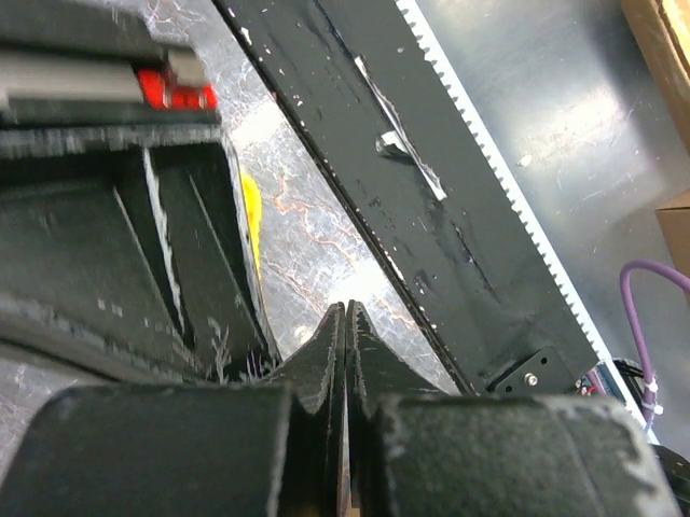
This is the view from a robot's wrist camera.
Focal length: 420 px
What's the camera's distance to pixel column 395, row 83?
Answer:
12.8 inches
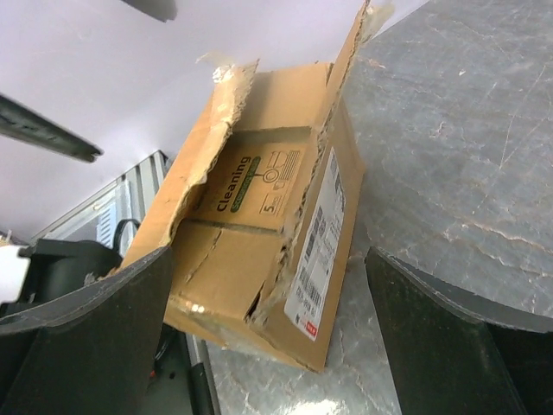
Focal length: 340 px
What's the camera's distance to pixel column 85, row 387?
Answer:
3.1 inches
